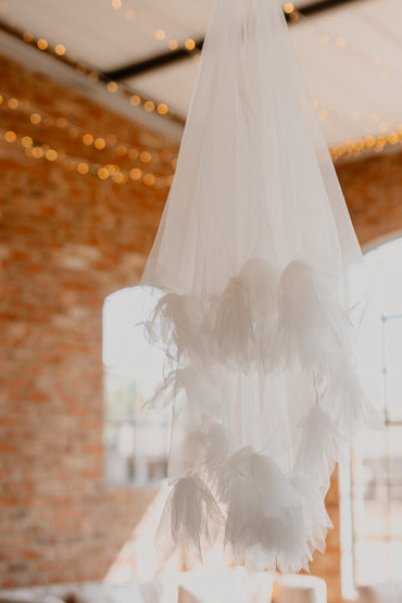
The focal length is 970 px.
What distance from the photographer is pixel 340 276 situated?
239cm

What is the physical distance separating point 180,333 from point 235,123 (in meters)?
0.57

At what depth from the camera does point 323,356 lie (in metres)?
2.29

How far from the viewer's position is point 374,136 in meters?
6.92

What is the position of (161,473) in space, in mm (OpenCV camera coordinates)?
(-280, 1211, 6925)

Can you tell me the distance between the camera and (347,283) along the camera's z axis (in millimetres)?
2419

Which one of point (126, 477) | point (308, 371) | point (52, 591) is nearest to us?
point (308, 371)

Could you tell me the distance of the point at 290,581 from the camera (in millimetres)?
6383

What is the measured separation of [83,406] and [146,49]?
2361 millimetres

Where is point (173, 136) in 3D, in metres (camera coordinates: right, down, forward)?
(-0.21, -1.24, 7.27)

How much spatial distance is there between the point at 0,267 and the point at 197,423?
12.9 feet

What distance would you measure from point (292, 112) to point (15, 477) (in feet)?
13.4

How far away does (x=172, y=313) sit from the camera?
7.78 feet

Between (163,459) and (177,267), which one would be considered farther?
(163,459)

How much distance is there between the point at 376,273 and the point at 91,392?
7.58 feet

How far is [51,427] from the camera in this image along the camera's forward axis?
626cm

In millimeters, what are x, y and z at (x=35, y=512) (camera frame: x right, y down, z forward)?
(-1023, 1300, 6077)

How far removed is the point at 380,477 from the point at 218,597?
75.7 inches

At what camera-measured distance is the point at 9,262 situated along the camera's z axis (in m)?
6.13

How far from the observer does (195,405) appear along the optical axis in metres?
2.37

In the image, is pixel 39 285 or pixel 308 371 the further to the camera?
pixel 39 285

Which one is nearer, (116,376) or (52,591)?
(52,591)

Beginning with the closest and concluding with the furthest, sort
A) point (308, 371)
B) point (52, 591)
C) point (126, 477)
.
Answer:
1. point (308, 371)
2. point (52, 591)
3. point (126, 477)
